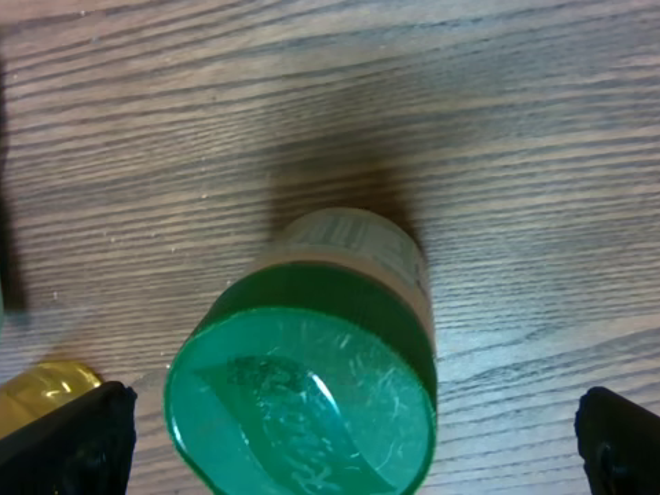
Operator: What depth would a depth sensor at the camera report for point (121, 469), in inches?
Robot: Around 3.7 inches.
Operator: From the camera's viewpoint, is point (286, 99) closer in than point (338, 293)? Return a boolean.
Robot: False
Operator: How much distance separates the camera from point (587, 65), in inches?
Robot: Around 5.5 inches.
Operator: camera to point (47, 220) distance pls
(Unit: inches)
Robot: Around 7.8 inches.
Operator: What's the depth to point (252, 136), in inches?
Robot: Around 6.6 inches.
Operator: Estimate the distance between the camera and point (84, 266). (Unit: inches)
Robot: Around 8.0 inches.
